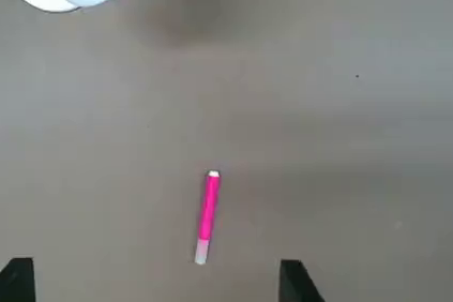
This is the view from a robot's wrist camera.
Horizontal alignment with the pink marker requires moving which way, left or right?
Answer:
The pink marker? right.
Along the approach direction, how far is the pink marker past the fingertips?
Answer:
0.413 meters more.
